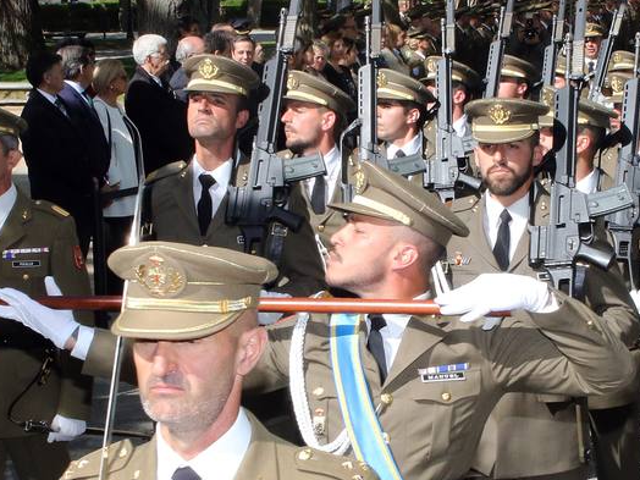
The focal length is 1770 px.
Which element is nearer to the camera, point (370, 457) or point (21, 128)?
point (370, 457)

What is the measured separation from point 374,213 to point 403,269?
0.56 feet

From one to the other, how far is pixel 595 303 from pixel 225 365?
3518 millimetres

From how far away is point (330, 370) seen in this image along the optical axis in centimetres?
479

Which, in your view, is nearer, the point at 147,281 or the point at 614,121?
the point at 147,281

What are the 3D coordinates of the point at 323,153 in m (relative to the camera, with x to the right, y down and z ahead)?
(0.02, -0.41, 8.51)

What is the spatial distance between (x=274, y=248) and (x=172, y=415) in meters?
4.68

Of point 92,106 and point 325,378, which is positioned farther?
point 92,106

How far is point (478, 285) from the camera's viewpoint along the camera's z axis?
183 inches

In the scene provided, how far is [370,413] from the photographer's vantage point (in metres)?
4.75

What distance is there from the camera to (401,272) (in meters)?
4.74

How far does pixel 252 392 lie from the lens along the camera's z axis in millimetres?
5406

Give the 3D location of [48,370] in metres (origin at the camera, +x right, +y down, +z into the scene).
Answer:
(-0.98, 0.47, 6.41)

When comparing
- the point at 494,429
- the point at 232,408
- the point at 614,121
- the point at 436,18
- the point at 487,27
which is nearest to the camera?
the point at 232,408

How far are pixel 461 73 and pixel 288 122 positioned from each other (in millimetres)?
2530

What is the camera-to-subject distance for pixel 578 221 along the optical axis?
6.58 m

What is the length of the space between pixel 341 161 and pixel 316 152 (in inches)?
10.3

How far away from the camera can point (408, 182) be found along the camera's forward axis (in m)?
4.94

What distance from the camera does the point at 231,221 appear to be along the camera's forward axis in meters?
7.76

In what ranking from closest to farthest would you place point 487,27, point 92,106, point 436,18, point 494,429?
1. point 494,429
2. point 92,106
3. point 436,18
4. point 487,27

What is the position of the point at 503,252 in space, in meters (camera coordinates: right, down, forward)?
(0.68, 0.05, 6.54)

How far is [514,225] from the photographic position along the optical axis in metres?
6.60

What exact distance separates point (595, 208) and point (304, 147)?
217 centimetres
